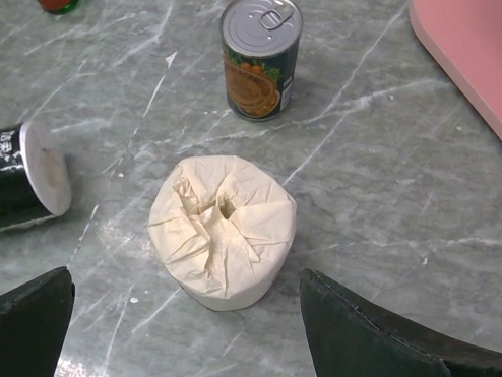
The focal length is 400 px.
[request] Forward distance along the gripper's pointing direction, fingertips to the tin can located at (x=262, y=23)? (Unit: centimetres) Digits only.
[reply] 29.2
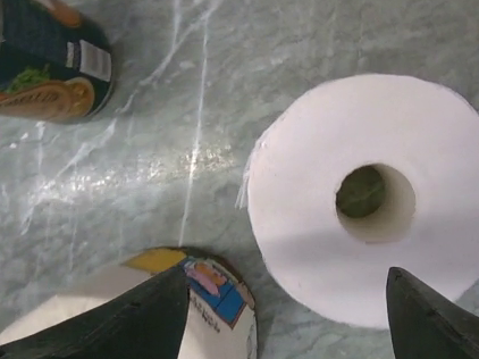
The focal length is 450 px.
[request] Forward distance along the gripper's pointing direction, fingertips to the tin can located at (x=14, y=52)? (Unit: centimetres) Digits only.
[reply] 10.2
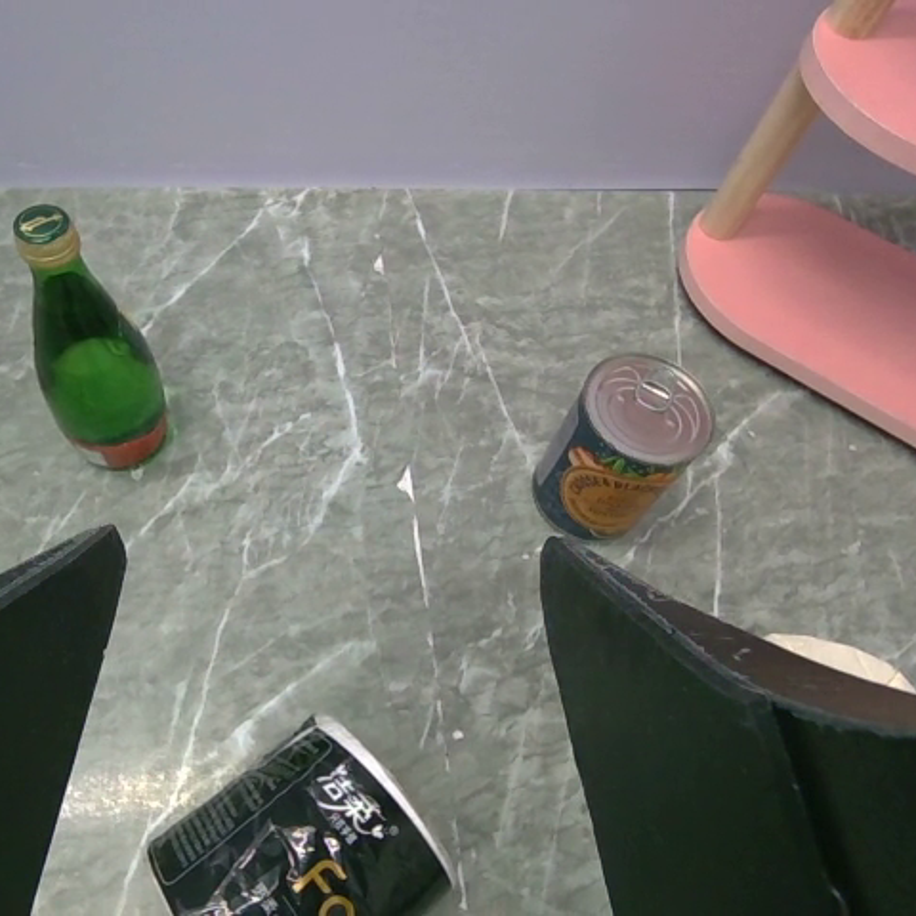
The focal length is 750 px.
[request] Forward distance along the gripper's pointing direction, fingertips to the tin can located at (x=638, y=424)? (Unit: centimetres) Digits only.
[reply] 19.6
